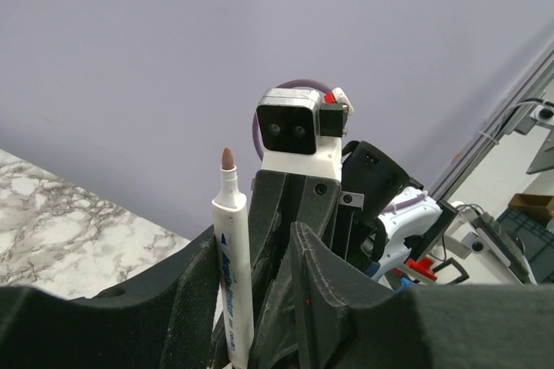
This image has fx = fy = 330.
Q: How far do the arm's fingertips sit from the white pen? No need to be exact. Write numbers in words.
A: Four centimetres
